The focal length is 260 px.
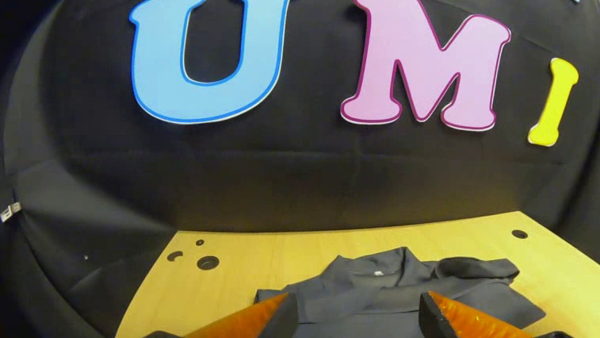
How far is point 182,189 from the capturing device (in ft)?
1.82

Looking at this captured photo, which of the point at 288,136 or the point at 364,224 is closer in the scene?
the point at 288,136

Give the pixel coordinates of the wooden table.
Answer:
(567, 282)

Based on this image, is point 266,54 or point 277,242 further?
point 277,242

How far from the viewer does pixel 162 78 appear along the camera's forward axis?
0.41 meters

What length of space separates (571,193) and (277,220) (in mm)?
1019

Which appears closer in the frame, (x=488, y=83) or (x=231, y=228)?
(x=488, y=83)

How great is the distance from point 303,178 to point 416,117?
274 millimetres

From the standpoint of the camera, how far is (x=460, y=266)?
0.39 meters

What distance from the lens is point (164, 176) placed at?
1.737 ft

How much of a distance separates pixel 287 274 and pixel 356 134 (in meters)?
0.36

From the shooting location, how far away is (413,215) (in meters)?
0.60

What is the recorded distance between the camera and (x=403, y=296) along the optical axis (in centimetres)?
36.9

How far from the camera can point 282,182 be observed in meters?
0.55

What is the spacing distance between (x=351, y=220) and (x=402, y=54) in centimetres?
44.8

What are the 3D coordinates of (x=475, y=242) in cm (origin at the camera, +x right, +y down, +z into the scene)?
(44.5, 21.5, 51.1)

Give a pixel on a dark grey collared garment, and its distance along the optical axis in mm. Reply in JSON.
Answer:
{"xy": [368, 314], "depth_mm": 330}

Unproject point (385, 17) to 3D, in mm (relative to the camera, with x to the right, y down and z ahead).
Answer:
(133, -315, 366)

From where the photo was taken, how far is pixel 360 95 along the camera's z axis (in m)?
0.44
